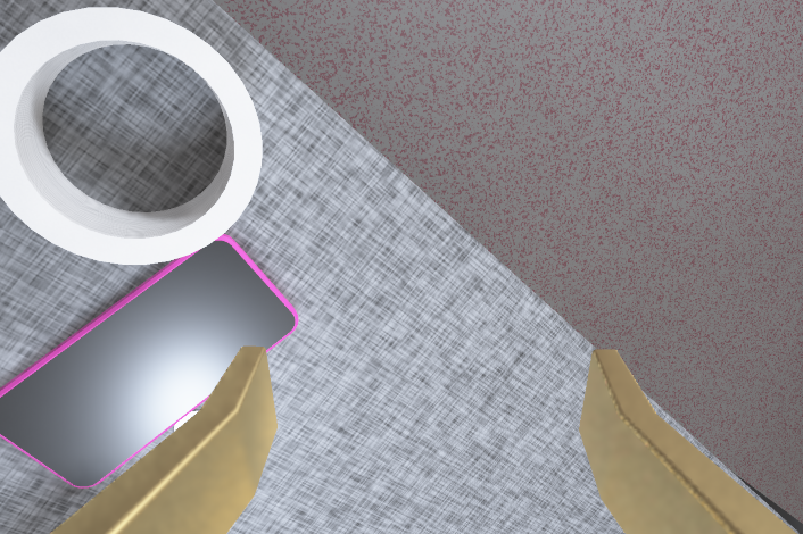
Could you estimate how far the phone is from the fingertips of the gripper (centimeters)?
21.8 centimetres
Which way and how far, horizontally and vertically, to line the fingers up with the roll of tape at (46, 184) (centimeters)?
left 15.4 centimetres, up 0.6 centimetres
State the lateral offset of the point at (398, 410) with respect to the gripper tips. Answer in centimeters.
left 2.0 centimetres
